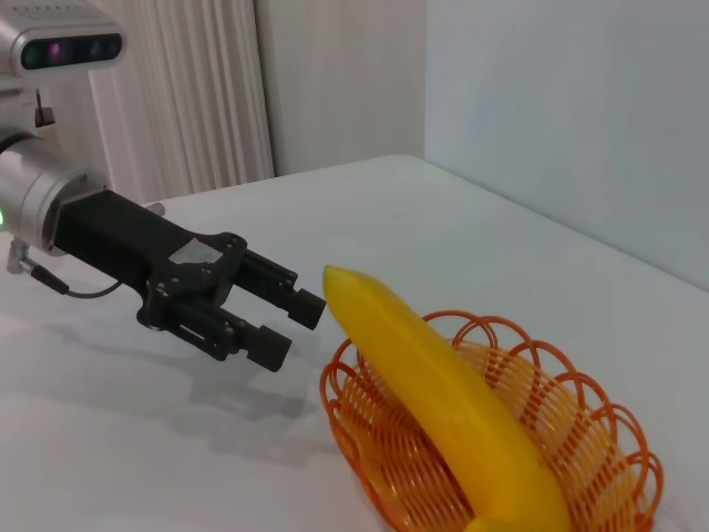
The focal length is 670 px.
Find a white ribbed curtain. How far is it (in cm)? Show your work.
Position in the image: (199, 100)
Edge pixels: (93, 105), (261, 83)
Size in pixels = √((261 − 93)² + (105 − 83)²) = 169 px
True size ≈ 34.3 cm
Distance from the camera = focal length × true size / size in pixels = 670 × 34.3 / 169 = 136.0 cm
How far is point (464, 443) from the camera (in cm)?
29.9
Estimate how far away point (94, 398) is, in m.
0.402
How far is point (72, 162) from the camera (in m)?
0.362
